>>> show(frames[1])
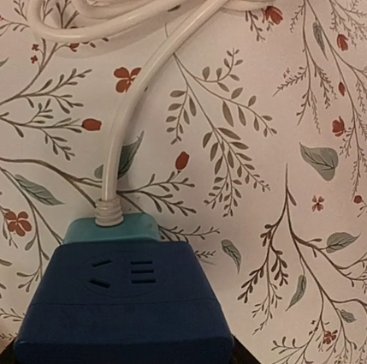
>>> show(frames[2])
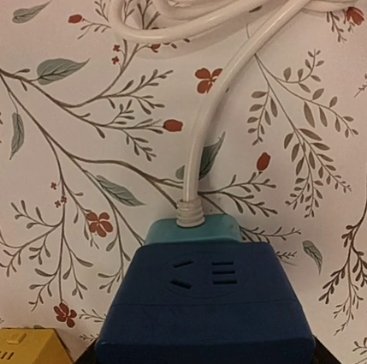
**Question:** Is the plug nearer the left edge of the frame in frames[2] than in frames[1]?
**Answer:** no

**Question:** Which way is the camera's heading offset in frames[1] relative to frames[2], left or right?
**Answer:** right

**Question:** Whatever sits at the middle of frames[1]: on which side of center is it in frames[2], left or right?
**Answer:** right

